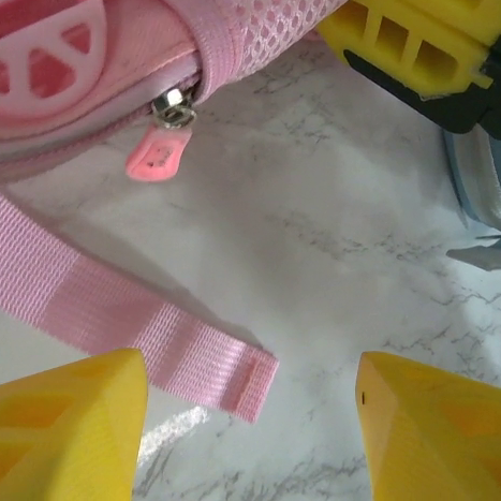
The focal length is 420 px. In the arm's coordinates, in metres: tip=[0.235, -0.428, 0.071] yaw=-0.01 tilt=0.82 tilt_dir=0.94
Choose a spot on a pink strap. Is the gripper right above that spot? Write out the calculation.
Pink strap: at (164, 344)
Spot straight below the gripper: (166, 344)
Gap right in the image ≈ -0.001 m
Gap up in the image ≈ 0.000 m
Image right, in the arm's axes = (cos(yaw), sin(yaw)) = (cos(-0.01), sin(-0.01)) = (1.000, -0.010)
Image up, in the arm's axes = (-sin(yaw), cos(yaw)) = (0.010, 1.000)
Move = gap right × image right + gap up × image up = -0.001 × (1.000, -0.010) + 0.000 × (0.010, 1.000) = (-0.001, 0.000) m
New position = tip + move = (0.235, -0.428) + (-0.001, 0.000) = (0.234, -0.428) m
Distance to move = √((-0.001)² + 0.000²) = 0.001 m
Lined up (within 0.02 m)? 0.001 < 0.02, so yes
